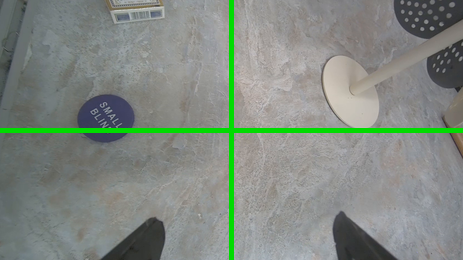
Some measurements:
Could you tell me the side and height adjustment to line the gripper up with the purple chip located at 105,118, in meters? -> Left 0.147 m, up 0.003 m
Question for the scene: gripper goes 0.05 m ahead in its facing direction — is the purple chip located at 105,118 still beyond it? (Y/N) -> Y
